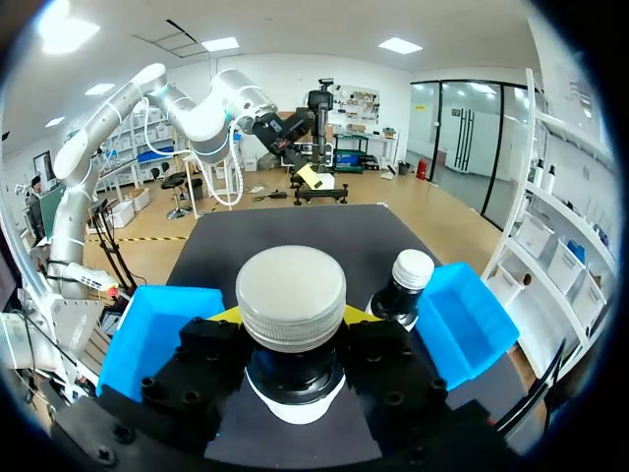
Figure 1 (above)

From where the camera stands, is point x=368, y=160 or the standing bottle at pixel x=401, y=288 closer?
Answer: standing bottle at pixel x=401, y=288
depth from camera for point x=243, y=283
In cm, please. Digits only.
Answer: 8.2
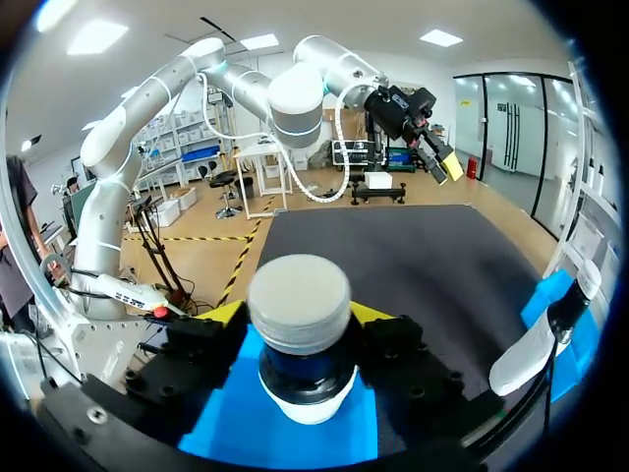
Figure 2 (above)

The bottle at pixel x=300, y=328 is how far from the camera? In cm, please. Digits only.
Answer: 7.2
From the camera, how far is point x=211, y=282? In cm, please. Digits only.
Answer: 143.1
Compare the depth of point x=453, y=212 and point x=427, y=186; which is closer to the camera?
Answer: point x=453, y=212
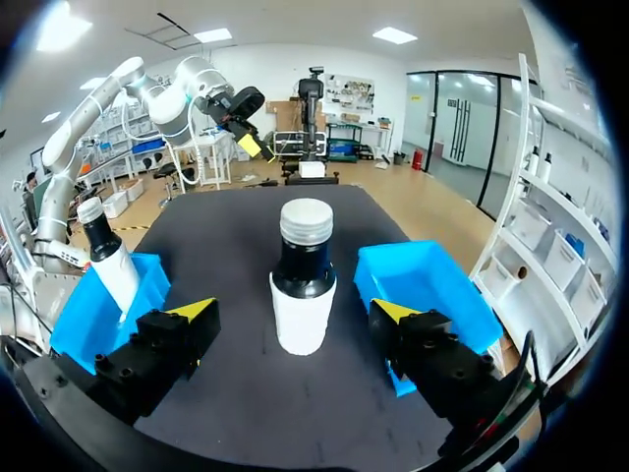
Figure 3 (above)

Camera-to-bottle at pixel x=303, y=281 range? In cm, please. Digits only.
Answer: 17.1
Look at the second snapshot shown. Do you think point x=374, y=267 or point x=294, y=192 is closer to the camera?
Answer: point x=374, y=267
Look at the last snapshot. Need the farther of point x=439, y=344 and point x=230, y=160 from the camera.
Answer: point x=230, y=160
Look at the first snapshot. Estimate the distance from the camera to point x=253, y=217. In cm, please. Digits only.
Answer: 65.6
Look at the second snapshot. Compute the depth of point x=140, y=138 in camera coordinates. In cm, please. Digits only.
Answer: 338.3
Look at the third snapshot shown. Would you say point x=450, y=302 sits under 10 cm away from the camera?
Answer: No.
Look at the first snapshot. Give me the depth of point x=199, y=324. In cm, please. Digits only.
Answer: 8.4
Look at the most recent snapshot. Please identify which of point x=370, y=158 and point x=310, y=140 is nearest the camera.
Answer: point x=310, y=140
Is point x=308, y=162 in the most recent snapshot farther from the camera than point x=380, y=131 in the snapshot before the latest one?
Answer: Yes.
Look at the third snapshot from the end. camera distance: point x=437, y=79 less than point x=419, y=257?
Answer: No.
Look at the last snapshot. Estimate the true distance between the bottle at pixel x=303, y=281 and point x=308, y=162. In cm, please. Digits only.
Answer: 251.9
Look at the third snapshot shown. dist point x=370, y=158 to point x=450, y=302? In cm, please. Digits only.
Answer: 441.5
